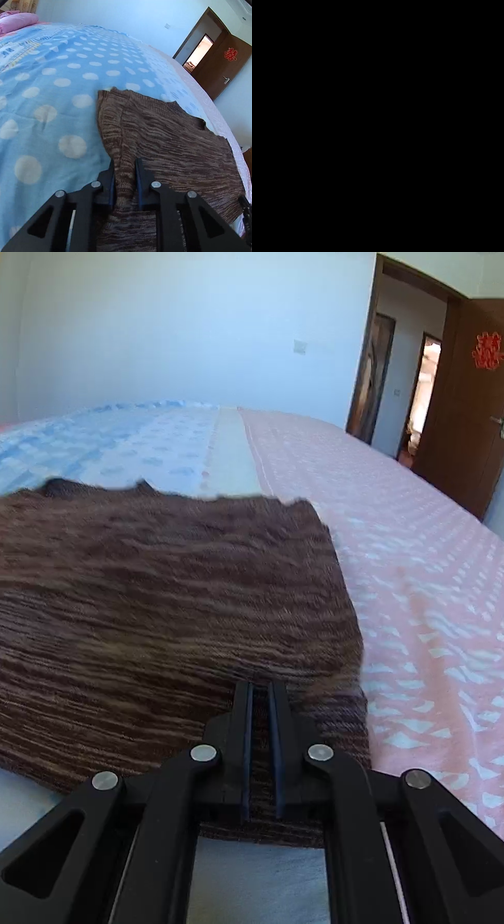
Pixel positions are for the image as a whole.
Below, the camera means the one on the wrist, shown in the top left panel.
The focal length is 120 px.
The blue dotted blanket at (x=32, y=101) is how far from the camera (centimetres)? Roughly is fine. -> roughly 12 centimetres
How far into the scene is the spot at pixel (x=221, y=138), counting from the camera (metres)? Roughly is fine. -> roughly 0.27 metres
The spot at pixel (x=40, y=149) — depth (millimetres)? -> roughly 97 millimetres
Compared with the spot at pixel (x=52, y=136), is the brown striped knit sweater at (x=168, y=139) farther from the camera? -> yes
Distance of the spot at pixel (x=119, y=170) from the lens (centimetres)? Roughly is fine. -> roughly 9 centimetres
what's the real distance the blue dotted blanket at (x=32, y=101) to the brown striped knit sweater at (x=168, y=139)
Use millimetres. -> roughly 199 millimetres
